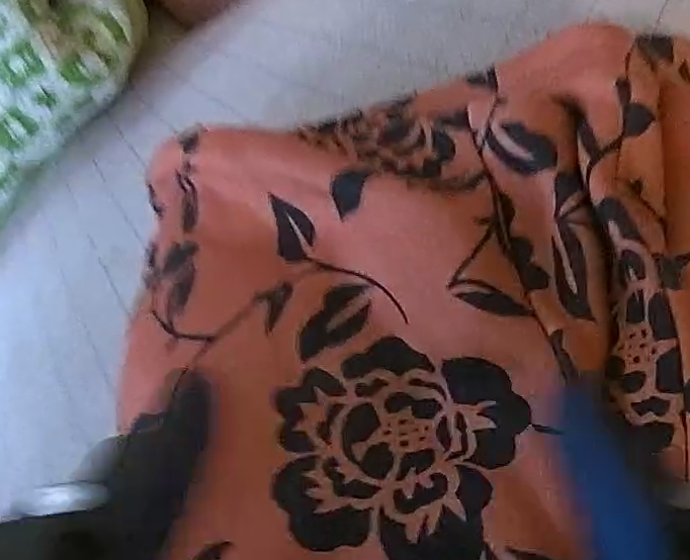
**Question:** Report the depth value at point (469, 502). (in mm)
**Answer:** Roughly 141 millimeters from the viewpoint.

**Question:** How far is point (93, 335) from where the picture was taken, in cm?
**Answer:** Point (93, 335) sits about 38.0 centimeters away.

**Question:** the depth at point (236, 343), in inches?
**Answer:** That's 7.9 inches.

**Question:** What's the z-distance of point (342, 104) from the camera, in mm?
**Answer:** The depth is 325 millimeters.

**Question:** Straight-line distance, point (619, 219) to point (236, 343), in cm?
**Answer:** About 12.4 centimeters apart.

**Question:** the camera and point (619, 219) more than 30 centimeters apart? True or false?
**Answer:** False

